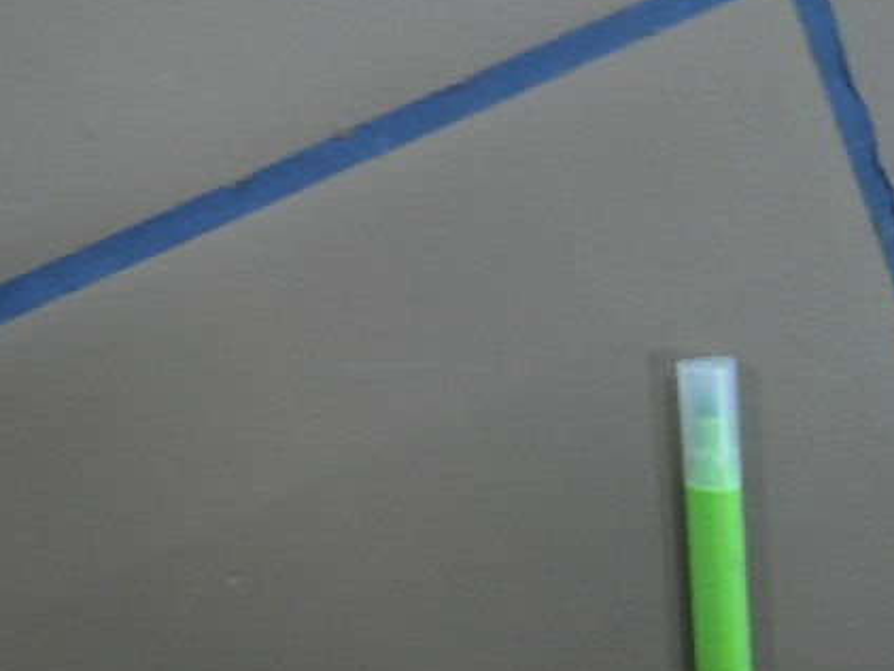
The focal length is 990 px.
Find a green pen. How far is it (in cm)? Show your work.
Pixel: (718, 601)
Edges: (686, 582), (747, 579)
Size in pixels = √((747 − 686)² + (582 − 579)²) = 61 px
True size ≈ 1.7 cm
Distance = focal length × true size ÷ size in pixels = 990 × 1.7 ÷ 61 = 27.6 cm
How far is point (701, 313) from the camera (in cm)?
28.5
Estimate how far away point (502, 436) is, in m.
0.284
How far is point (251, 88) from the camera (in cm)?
26.6
